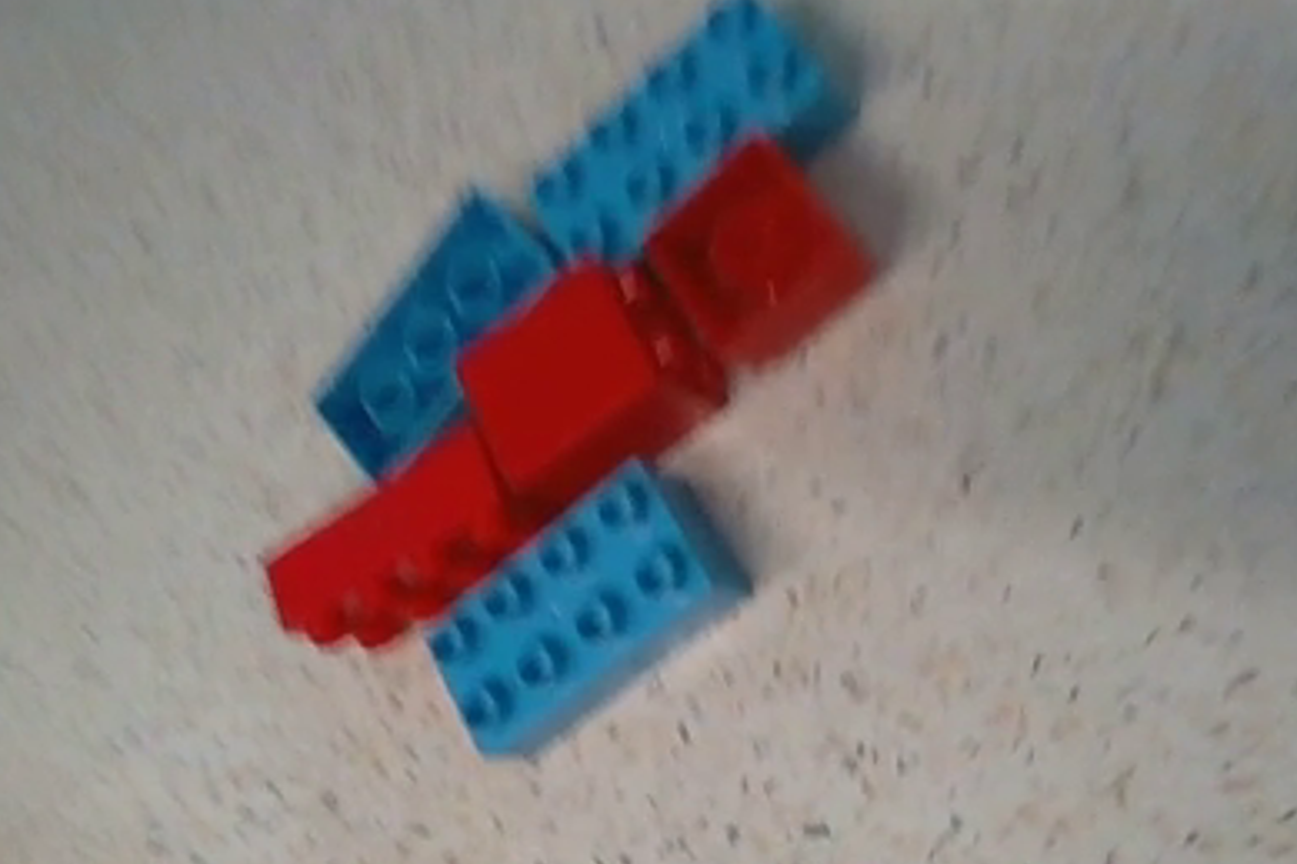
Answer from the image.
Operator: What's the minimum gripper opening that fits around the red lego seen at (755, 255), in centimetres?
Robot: 3.3 cm
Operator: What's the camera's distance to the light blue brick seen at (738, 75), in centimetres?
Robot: The camera is 25.7 cm from the light blue brick seen at (738, 75).
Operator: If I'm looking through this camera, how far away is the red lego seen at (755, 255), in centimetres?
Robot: Close to 24.7 cm.
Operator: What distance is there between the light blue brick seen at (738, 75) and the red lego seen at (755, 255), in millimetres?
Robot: Roughly 39 mm.
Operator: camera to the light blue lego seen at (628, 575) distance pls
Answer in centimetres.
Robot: I'd estimate 25.6 cm.
